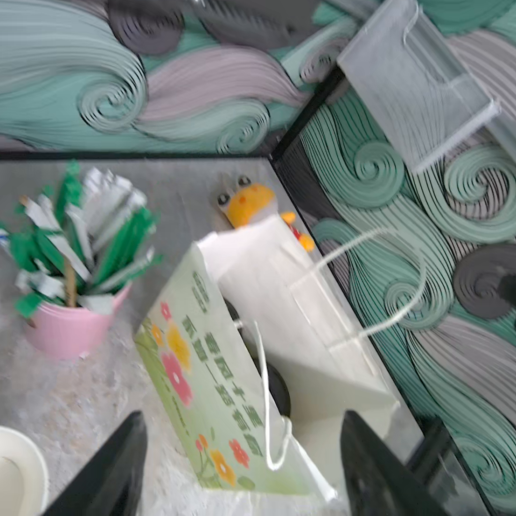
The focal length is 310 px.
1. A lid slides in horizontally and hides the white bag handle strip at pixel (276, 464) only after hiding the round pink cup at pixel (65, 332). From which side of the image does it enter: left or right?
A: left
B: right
A
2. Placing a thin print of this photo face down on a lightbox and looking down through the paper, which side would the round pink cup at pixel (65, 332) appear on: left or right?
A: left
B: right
B
